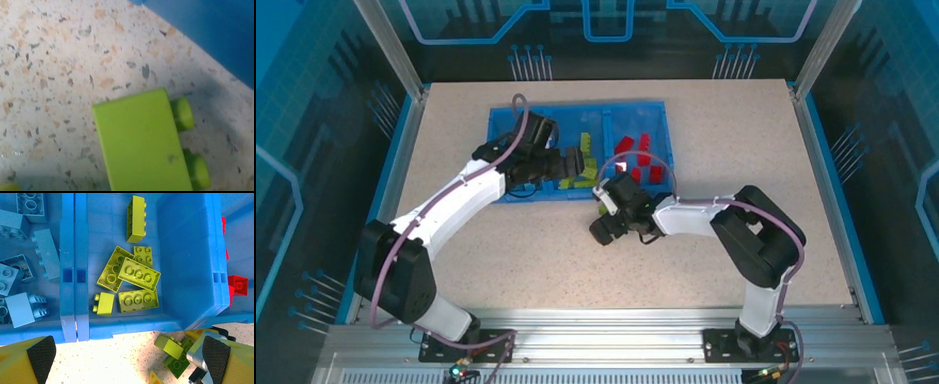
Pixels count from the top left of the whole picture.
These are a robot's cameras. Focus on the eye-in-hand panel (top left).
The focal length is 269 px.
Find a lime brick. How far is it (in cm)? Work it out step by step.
Pixel: (145, 158)
Edges: (106, 169), (183, 150)
Apparent size = √((183 − 106)² + (169 − 150)²) = 79 px
Real size ≈ 1.9 cm
Depth = focal length × real size / apparent size = 269 × 1.9 / 79 = 6.5 cm
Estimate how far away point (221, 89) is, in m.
0.10
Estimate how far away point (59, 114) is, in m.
0.10
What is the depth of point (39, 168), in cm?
9.5
